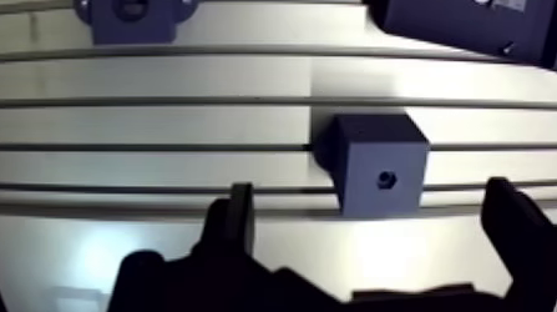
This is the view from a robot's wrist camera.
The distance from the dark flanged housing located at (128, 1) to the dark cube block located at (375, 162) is 263 mm.
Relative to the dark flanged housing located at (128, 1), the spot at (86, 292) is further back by 146 mm.
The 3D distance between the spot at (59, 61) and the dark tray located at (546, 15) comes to 498 mm.
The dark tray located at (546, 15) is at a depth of 426 mm.
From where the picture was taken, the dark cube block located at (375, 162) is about 416 mm away.
